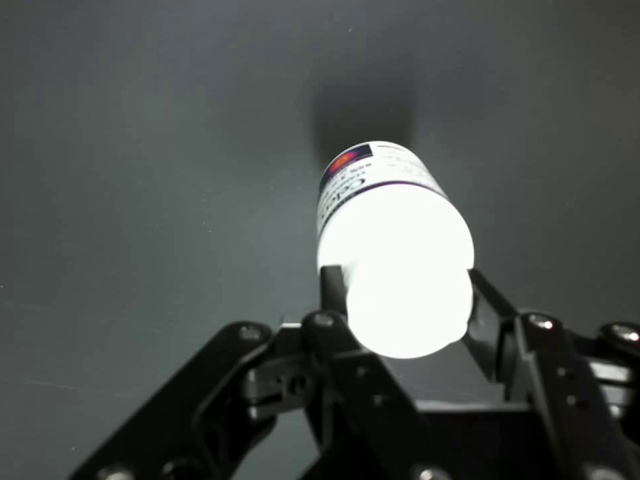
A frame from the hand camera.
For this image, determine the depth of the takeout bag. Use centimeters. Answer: not visible
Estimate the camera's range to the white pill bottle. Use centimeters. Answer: 18.0
